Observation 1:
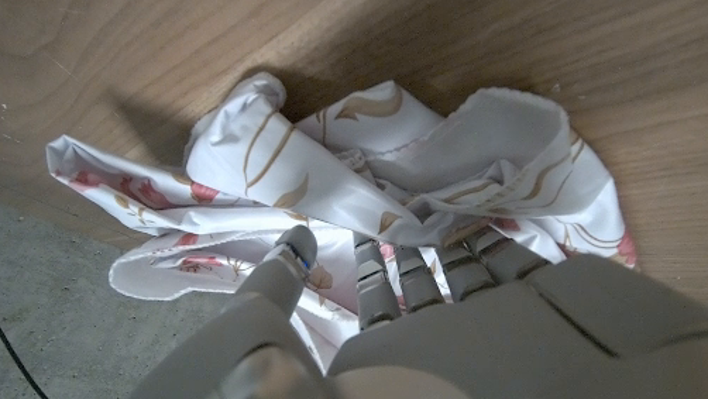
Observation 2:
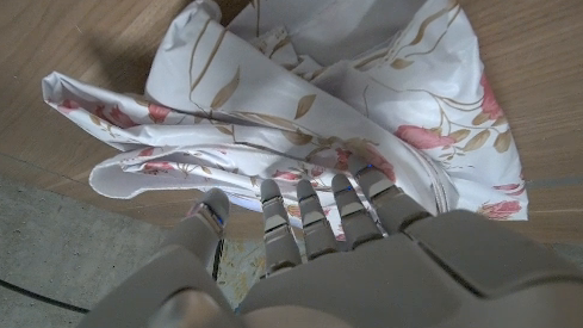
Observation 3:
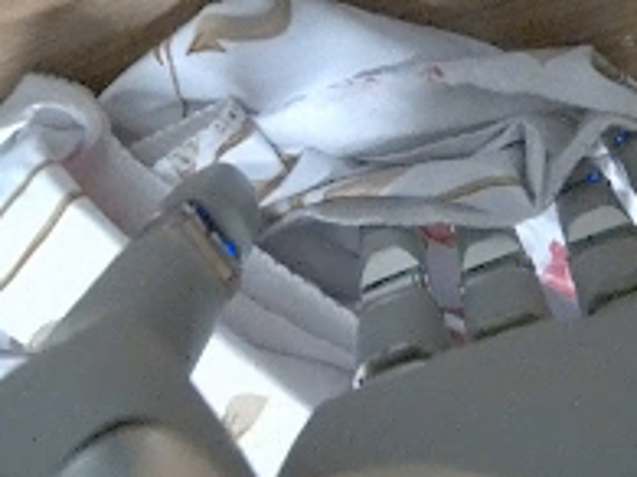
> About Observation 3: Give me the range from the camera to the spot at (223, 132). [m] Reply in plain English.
It's about 0.147 m away.
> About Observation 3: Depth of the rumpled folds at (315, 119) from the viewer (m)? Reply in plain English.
About 0.141 m.
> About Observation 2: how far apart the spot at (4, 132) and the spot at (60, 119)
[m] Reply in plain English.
About 0.182 m apart.
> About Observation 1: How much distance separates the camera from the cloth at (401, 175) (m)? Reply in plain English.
It's roughly 0.133 m from the lens.
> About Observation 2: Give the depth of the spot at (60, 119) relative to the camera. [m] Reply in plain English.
I'd estimate 0.371 m.
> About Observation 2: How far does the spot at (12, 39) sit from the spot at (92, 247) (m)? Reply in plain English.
~0.832 m
